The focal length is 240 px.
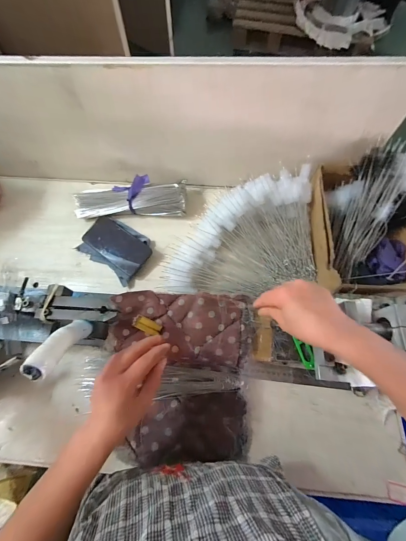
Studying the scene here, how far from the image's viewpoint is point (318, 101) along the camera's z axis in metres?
0.453

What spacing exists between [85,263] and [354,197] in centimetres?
59.8

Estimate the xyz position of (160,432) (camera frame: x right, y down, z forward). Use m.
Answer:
(-0.072, 0.275, 0.413)

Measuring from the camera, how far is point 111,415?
28.5 cm

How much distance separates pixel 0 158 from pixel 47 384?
55.3 centimetres

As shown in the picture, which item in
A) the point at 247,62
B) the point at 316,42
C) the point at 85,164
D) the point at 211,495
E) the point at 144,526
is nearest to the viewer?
the point at 144,526

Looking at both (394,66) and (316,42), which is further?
(316,42)

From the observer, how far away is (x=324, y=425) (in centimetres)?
44.0

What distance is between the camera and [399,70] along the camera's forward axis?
38.6 centimetres

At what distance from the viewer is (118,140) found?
0.532 meters

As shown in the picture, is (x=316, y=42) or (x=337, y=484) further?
(x=316, y=42)

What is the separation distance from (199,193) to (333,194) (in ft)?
1.030

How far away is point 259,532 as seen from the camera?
0.686 ft

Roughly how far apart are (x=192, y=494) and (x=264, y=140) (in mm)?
602

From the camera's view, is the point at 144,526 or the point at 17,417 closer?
the point at 144,526

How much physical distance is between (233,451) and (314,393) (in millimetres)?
179

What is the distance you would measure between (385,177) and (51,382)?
2.484ft

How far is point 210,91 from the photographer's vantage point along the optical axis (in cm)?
48.1

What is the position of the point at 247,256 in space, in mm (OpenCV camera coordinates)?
(99, -31, 539)

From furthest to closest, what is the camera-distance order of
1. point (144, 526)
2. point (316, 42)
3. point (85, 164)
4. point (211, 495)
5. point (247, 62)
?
point (316, 42) → point (85, 164) → point (247, 62) → point (211, 495) → point (144, 526)

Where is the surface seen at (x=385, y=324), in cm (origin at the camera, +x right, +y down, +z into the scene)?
(26.2, 7.7, 35.2)

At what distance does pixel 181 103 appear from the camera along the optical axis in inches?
19.76

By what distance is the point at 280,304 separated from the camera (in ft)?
1.011
